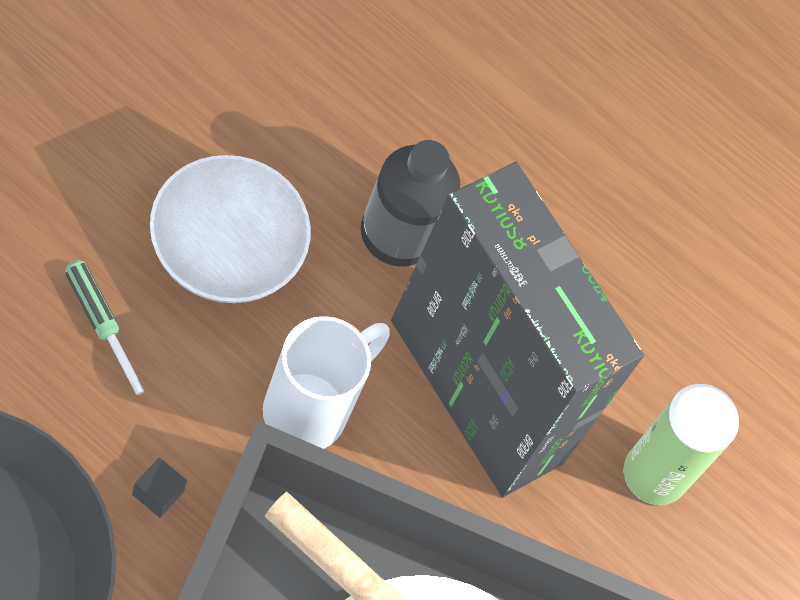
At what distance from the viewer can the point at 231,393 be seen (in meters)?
1.763

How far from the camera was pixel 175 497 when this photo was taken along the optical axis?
5.603ft

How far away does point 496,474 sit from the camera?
5.763 ft

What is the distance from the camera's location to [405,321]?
1.782 meters

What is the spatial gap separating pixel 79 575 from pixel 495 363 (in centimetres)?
34.1

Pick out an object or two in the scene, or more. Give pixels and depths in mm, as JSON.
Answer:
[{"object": "cube", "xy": [159, 487], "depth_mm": 1694}, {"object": "can", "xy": [681, 444], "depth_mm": 1675}]

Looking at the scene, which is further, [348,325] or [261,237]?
[261,237]

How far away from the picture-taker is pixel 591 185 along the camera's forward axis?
1891 millimetres

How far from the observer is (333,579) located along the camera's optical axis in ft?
5.503

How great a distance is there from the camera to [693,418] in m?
1.676

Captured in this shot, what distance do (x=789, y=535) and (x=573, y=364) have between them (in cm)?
33.0

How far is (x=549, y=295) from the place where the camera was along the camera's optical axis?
1.585m

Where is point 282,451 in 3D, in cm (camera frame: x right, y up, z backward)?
(-8.6, -11.0, -167.5)

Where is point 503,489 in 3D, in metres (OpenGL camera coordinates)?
(0.079, -0.145, -1.758)

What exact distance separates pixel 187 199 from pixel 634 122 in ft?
1.271

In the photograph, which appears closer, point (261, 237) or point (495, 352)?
point (495, 352)

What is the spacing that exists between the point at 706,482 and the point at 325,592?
320 mm

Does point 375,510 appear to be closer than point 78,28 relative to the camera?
Yes
